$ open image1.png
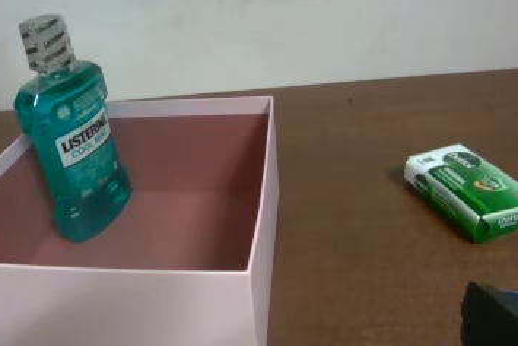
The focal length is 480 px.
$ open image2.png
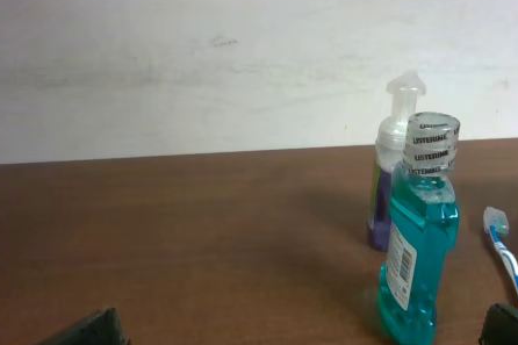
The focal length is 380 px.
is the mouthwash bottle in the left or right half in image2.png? Right.
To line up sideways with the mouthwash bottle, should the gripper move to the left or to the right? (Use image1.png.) Left.
